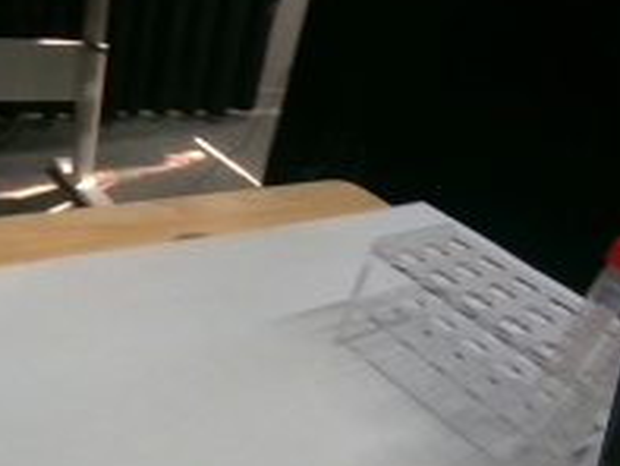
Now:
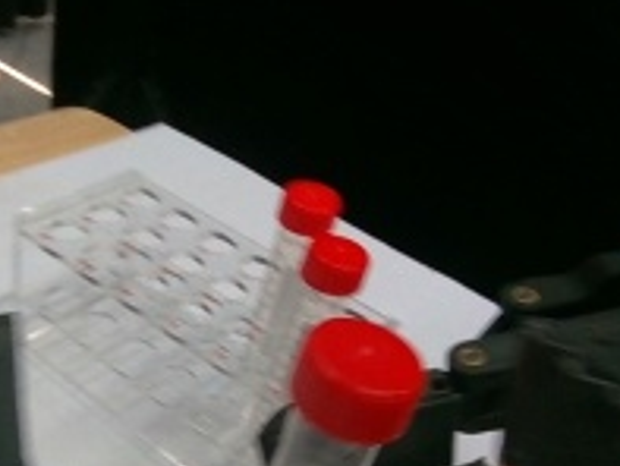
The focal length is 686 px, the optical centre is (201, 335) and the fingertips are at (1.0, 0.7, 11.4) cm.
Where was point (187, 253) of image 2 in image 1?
[500, 288]
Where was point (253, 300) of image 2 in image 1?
[560, 327]
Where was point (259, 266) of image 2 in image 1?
[556, 306]
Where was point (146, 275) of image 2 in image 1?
[473, 297]
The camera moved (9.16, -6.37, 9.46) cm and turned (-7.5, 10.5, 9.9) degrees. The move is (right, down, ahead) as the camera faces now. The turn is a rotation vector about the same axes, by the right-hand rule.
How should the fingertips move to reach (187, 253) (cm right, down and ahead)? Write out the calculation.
In image 1: (500, 288)
Lens distortion: small
With the camera's turn undone = (500, 288) rotated by (7.5, -10.5, -9.9) degrees = (346, 163)
Disparity in x = 346 - 187 = 159 px
Pixels from centre = 346 - 201 = 145 px
Depth = (focal length * move right - pixels from centre * move ahead) / disparity = (686 * 9.16 - 145 * 9.46) / 159 = (6283.76 - 1371.7) / 159 = 4912.06 / 159 = 30.9 cm
Right of the camera = (x - centre x) * depth / focal length = (187 - 201) * 30.9 / 686 = -0.6 cm
Down from the camera = (y - centre y) * depth / focal length = (253 - 335) * 30.9 / 686 = -3.7 cm
From the fingertips = (right, down, depth) - fingertips = (-0.6, -3.7, 30.9) - (1.0, 0.7, 11.4) = (-1.6, -4.4, 19.5) cm
Between the fingers? no
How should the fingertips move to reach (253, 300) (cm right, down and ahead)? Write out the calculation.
In image 1: (560, 327)
Lens distortion: small
With the camera's turn undone = (560, 327) rotated by (7.5, -10.5, -9.9) degrees = (403, 193)
Disparity in x = 403 - 253 = 150 px
Pixels from centre = 403 - 201 = 202 px
Depth = (focal length * move right - pixels from centre * move ahead) / disparity = (686 * 9.16 - 202 * 9.46) / 150 = (6283.76 - 1910.92) / 150 = 4372.84 / 150 = 29.2 cm
Right of the camera = (x - centre x) * depth / focal length = (253 - 201) * 29.2 / 686 = 2.2 cm
Down from the camera = (y - centre y) * depth / focal length = (300 - 335) * 29.2 / 686 = -1.5 cm
From the fingertips = (right, down, depth) - fingertips = (2.2, -1.5, 29.2) - (1.0, 0.7, 11.4) = (1.2, -2.2, 17.8) cm
Between the fingers? no
